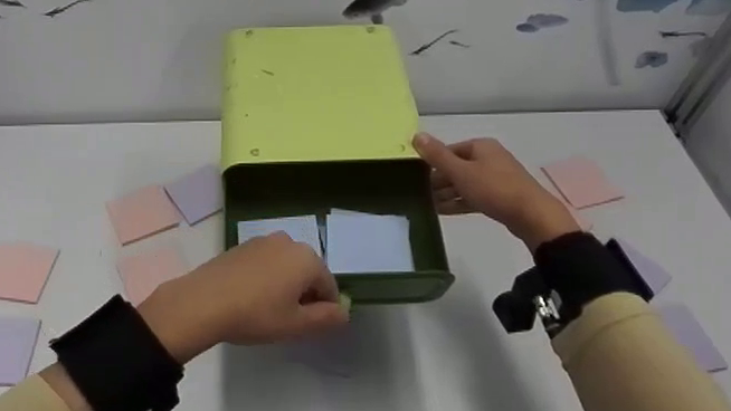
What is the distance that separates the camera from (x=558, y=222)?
0.492 metres

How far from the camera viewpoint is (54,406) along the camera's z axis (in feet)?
0.975

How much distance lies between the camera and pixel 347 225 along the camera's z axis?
1.881ft

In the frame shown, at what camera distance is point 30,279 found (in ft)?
2.190

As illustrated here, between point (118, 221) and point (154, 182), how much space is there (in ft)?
0.246

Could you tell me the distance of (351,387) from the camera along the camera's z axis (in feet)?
2.132

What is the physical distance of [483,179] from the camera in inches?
20.83

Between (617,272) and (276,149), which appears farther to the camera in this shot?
(276,149)

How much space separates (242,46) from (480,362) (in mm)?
429

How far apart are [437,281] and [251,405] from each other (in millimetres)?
241

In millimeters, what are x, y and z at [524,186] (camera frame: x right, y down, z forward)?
(126, -17, 514)

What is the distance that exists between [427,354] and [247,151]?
310mm

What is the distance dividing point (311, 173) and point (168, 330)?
0.245 meters

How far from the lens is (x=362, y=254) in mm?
558

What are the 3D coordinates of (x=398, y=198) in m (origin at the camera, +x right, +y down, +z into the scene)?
(0.030, -0.008, 0.579)

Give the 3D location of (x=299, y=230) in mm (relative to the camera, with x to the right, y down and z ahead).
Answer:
(-64, 24, 570)

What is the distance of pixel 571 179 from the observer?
87.8cm

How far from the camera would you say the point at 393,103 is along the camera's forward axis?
598 mm

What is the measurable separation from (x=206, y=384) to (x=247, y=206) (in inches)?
8.14
